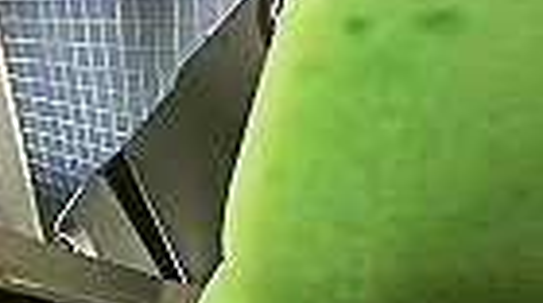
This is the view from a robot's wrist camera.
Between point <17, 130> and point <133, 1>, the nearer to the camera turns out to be point <133, 1>.
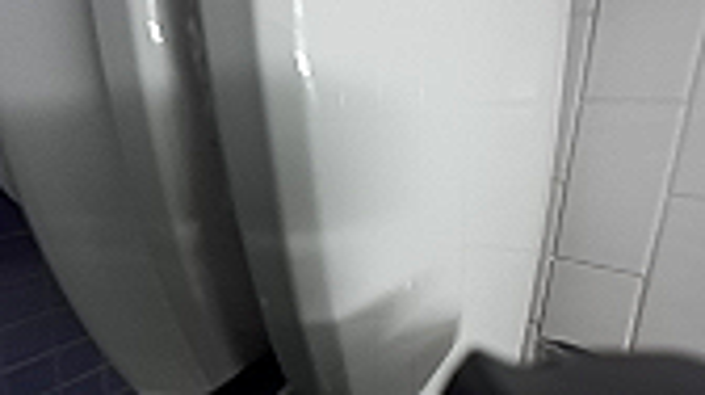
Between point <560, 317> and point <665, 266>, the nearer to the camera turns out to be point <665, 266>.
